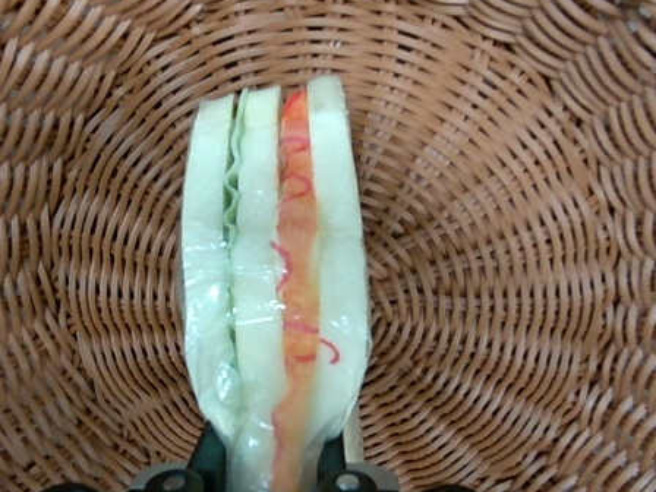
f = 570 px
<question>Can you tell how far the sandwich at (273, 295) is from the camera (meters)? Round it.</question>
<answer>0.14 meters.</answer>
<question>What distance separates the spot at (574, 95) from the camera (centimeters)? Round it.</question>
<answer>19 centimeters.</answer>
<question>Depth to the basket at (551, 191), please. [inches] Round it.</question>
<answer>8 inches.</answer>
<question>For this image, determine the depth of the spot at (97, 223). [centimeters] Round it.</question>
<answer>22 centimeters.</answer>
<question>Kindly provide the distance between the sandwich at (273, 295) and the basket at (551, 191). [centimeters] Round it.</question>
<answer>12 centimeters.</answer>
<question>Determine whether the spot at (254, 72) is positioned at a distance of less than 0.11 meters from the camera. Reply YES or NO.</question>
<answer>NO.</answer>
